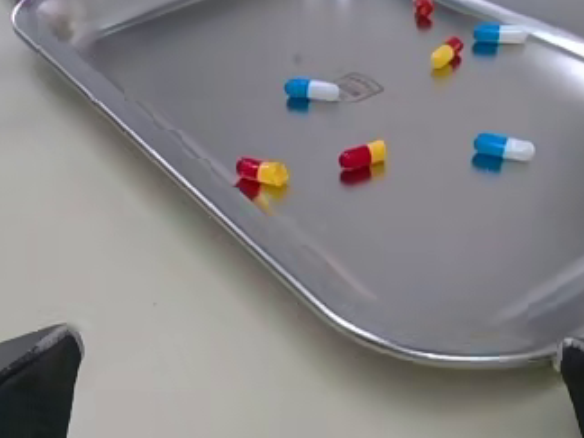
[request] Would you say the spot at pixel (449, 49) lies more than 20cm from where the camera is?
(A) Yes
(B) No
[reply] A
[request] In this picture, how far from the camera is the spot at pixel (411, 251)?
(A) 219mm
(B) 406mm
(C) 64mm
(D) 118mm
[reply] A
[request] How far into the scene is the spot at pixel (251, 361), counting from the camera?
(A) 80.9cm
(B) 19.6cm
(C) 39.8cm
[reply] B
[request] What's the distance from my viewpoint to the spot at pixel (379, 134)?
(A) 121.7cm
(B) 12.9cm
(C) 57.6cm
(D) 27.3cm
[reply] D
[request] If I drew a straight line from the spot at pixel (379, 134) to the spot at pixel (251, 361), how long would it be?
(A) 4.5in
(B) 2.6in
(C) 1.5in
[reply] A
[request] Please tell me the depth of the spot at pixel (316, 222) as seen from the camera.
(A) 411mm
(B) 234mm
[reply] B
